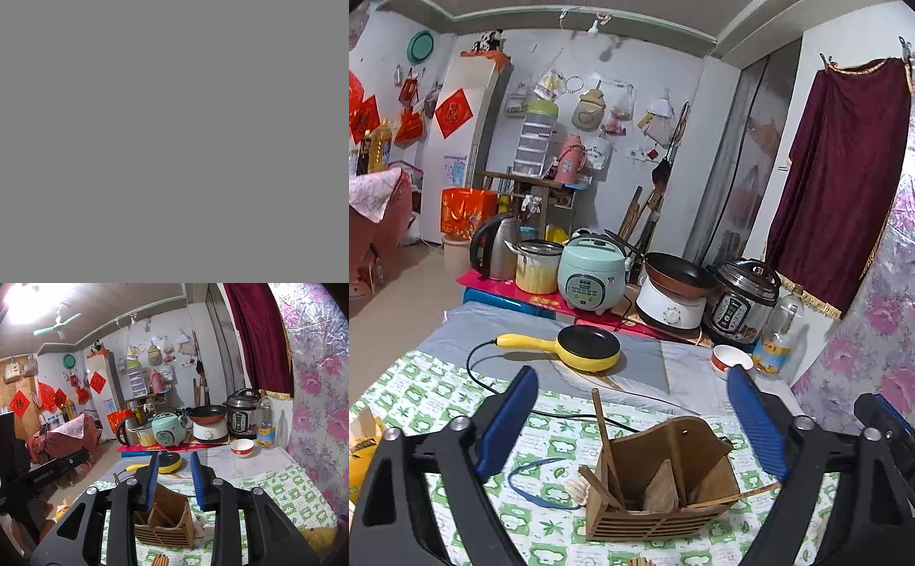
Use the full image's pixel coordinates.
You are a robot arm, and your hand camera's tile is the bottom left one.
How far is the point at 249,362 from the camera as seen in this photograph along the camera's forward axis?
2.520 ft

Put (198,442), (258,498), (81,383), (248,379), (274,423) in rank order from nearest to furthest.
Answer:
(258,498), (274,423), (198,442), (248,379), (81,383)

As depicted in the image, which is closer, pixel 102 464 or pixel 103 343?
pixel 102 464

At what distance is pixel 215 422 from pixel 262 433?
284mm

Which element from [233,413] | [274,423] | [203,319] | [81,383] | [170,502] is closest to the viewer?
[170,502]

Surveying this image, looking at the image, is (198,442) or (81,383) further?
(81,383)

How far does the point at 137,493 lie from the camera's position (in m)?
0.07

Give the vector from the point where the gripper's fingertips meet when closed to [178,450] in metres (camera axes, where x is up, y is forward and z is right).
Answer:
(-0.146, 0.723, 0.023)

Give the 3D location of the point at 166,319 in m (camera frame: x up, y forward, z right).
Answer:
(1.857, 1.904, -0.145)

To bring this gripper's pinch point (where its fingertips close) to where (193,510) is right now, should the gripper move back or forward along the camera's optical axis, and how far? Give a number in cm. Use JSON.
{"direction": "forward", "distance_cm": 22.1}

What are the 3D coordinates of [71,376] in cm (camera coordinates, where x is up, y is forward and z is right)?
(101.2, 216.0, -226.6)

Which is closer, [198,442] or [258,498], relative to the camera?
[258,498]

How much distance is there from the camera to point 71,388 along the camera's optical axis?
2.20 meters

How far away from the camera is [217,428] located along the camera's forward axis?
2.503ft

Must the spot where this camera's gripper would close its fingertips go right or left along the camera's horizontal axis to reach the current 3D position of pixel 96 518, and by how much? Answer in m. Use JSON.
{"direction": "left", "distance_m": 0.042}

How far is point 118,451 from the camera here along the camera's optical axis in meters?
1.01

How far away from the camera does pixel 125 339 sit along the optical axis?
212.3cm

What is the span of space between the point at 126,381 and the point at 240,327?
2250mm

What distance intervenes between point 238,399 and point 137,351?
2.16 metres

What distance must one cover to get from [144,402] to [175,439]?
4.850 ft

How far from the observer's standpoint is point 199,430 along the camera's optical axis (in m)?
0.81

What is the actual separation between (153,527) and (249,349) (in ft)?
3.46

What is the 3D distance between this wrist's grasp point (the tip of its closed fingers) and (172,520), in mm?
231

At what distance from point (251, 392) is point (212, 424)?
1.158 feet

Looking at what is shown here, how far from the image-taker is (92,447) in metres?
1.80

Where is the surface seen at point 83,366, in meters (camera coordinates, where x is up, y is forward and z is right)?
(1.289, 2.369, -2.117)

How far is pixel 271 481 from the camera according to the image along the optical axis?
14.00 inches
